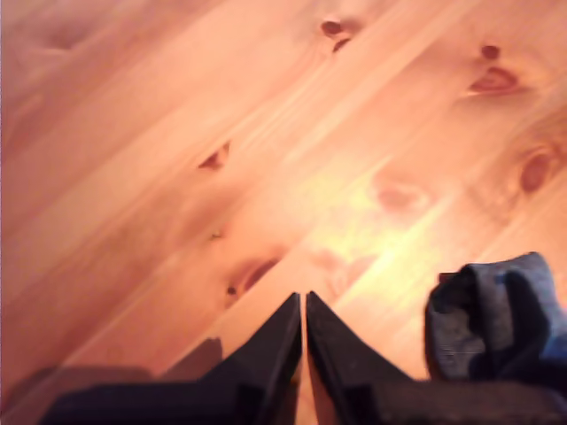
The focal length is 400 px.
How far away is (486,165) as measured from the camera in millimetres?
302

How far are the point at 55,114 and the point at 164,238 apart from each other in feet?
0.424

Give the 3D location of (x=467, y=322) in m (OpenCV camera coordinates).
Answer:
(0.112, 0.066, 0.260)

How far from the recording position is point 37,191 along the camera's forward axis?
28.8 cm

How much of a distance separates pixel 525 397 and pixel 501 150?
0.956ft

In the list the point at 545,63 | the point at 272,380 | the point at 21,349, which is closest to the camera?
the point at 272,380

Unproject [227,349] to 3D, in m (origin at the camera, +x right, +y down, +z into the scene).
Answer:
(-0.044, 0.086, 0.266)

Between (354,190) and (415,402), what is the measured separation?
24.6 centimetres

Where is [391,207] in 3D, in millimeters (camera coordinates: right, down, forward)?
(71, -9, 292)

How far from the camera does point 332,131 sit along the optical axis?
0.304m

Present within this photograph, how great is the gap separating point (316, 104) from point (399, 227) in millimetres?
113

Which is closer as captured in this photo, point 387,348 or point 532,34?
point 387,348

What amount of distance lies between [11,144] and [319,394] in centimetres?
30.5

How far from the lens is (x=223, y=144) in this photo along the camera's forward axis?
30.0 centimetres

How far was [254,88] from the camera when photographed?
31.1cm

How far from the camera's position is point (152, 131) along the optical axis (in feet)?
0.988

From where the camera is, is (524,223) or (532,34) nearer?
(524,223)

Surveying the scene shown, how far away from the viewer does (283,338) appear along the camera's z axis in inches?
3.85

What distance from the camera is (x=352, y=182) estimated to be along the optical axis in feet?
0.969

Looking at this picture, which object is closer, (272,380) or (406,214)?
(272,380)

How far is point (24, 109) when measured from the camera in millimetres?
303

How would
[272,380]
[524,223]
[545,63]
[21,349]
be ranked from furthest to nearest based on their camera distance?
[545,63] → [524,223] → [21,349] → [272,380]

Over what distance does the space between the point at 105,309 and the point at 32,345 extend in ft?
0.168
